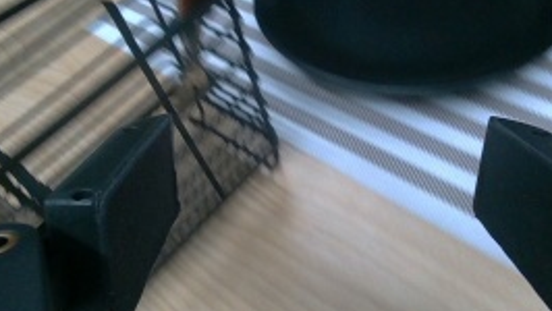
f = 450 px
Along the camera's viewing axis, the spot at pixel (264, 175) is 26.1 cm out.
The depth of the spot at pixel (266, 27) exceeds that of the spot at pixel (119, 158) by 21.1 cm.
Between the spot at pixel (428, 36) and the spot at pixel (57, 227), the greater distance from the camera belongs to the spot at pixel (428, 36).
